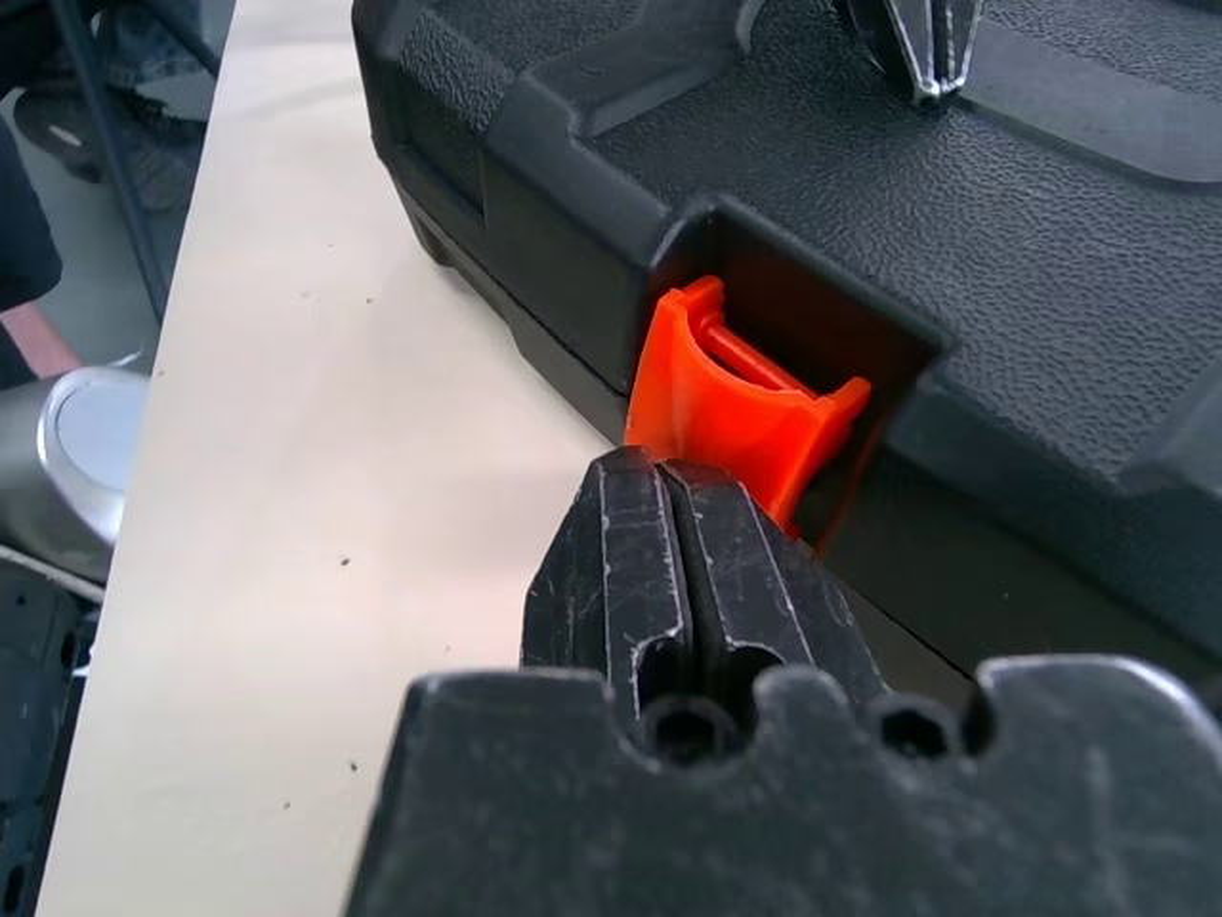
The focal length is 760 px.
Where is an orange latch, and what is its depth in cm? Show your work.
Position in the image: (736, 409)
Opposite edges: (643, 345), (837, 452)
Apparent size = sqrt((837 - 643)^2 + (452 - 345)^2) = 222 px
True size ≈ 2.9 cm
Distance from the camera = focal length * true size / apparent size = 760 * 2.9 / 222 = 9.9 cm
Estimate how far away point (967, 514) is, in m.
0.082
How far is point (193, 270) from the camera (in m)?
0.195
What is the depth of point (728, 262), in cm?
10.1
